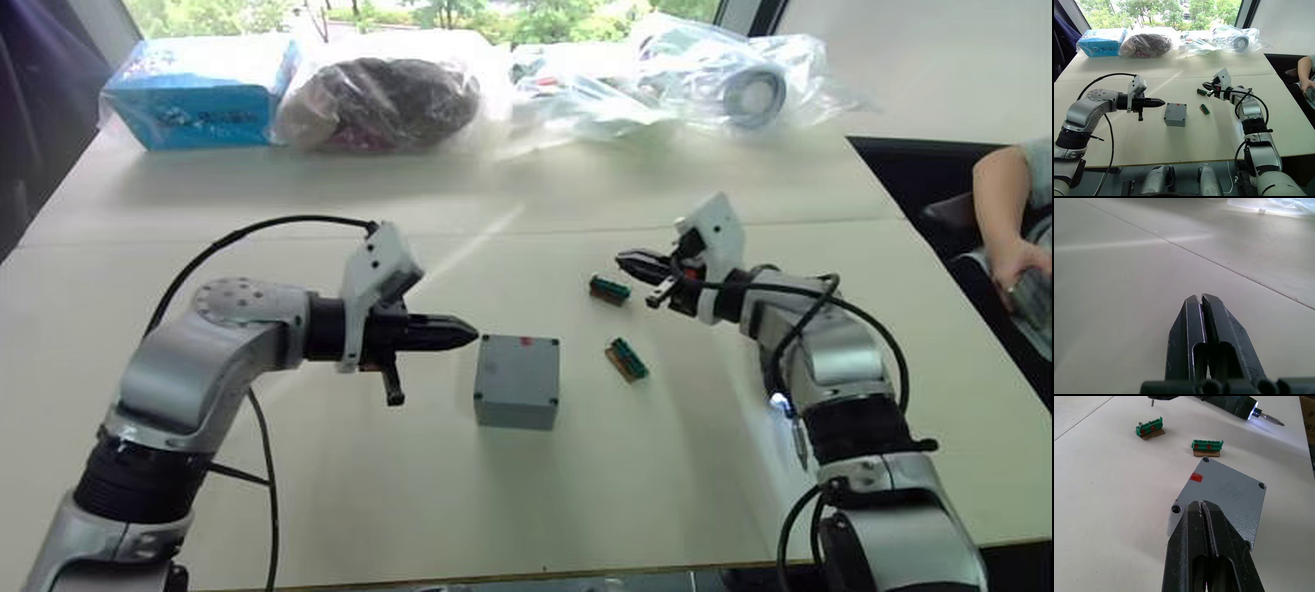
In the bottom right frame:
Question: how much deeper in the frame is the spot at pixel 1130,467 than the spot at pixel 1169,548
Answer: About 157 mm

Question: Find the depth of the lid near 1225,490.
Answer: About 146 mm

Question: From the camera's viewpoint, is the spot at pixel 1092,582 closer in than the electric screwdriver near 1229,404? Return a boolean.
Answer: True

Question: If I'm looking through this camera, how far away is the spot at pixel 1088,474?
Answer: About 204 mm

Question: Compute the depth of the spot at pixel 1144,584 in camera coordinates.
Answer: About 148 mm

